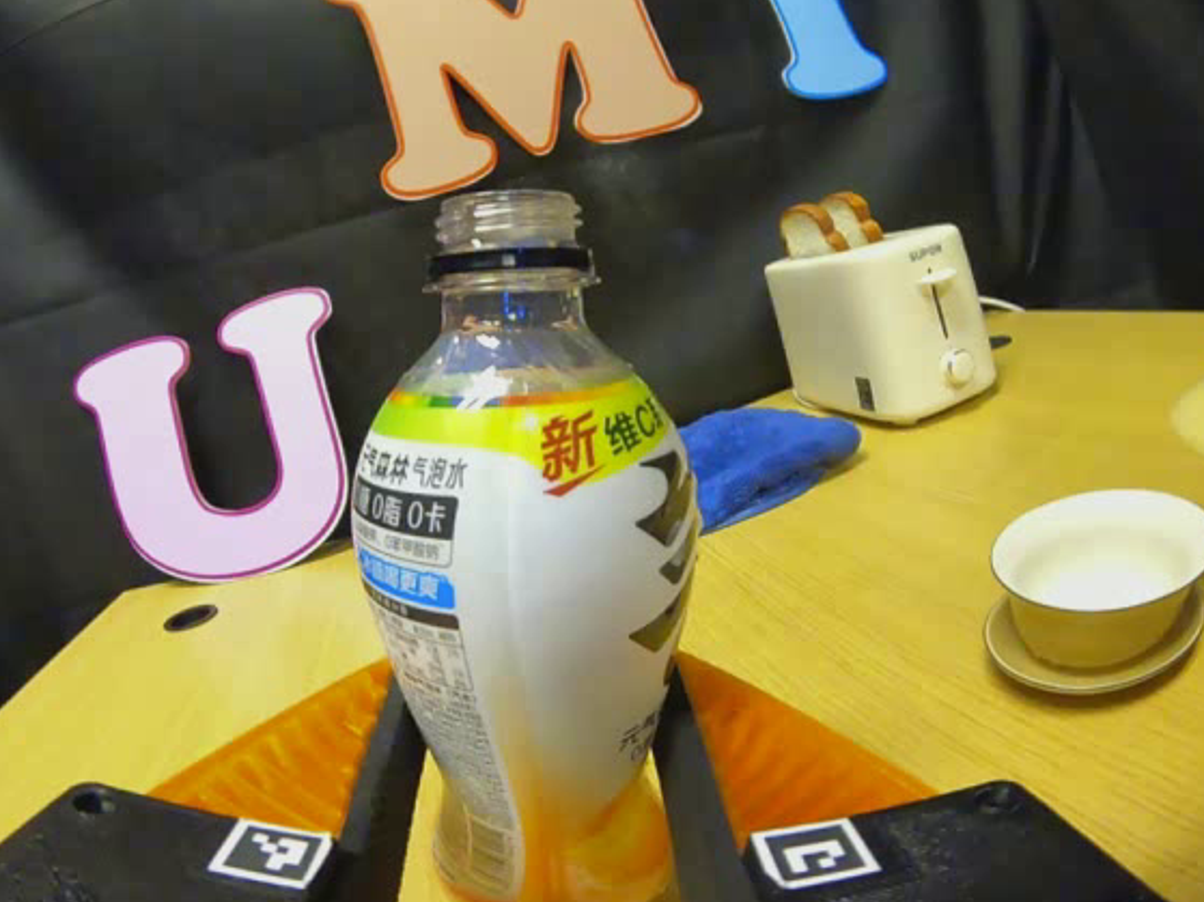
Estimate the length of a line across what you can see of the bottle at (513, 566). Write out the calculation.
True size ≈ 5.0 cm
Opposite edges: (360, 566), (692, 566)
Size in pixels = 692 - 360 = 332 px
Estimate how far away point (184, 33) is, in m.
0.558
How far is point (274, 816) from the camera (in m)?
0.074
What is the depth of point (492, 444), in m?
0.091
